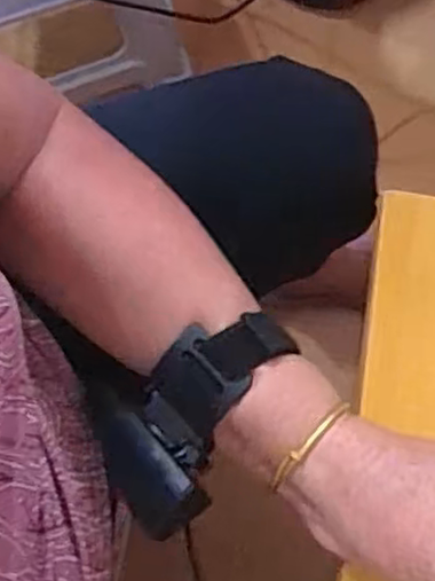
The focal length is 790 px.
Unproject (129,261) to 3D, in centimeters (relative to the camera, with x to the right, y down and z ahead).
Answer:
(-3.7, -1.3, 34.0)

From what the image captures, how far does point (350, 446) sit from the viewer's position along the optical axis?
0.32m

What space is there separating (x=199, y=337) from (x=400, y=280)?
0.421ft

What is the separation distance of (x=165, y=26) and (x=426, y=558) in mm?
693

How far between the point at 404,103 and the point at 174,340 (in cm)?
74.5

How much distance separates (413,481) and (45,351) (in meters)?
0.18

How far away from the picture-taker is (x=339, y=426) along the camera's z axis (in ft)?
1.06

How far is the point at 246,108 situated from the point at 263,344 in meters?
0.23

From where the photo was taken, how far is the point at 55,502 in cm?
36.4

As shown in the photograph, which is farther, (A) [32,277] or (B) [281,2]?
(B) [281,2]

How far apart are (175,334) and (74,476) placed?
0.09m

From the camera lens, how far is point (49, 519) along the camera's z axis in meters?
0.36

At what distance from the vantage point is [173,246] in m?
0.35

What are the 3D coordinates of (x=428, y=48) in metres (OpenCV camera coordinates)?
(0.282, -0.321, 1.012)

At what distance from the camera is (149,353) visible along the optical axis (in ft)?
1.15

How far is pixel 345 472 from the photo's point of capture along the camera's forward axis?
1.028ft

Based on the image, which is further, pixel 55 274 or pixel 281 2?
pixel 281 2

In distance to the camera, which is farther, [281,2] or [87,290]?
[281,2]

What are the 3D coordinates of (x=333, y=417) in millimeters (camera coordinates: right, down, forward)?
(47, 50, 326)

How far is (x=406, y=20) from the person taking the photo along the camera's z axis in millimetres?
1008

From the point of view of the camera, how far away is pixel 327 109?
1.672ft
